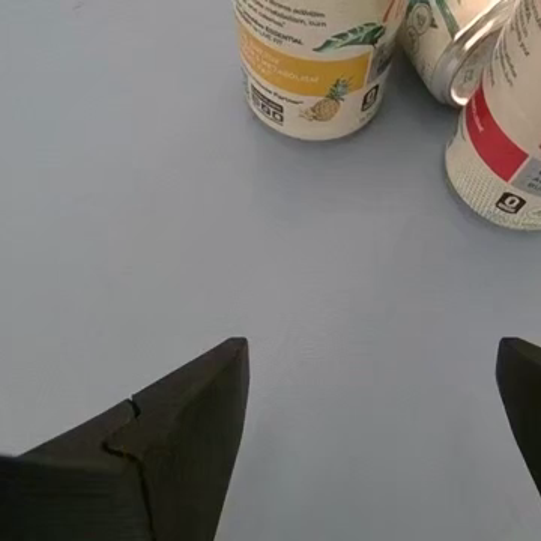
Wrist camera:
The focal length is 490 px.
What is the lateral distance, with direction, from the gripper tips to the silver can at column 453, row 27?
right 1.3 in
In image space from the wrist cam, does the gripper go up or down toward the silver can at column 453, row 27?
up
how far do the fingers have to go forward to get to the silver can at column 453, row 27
~3.5 in
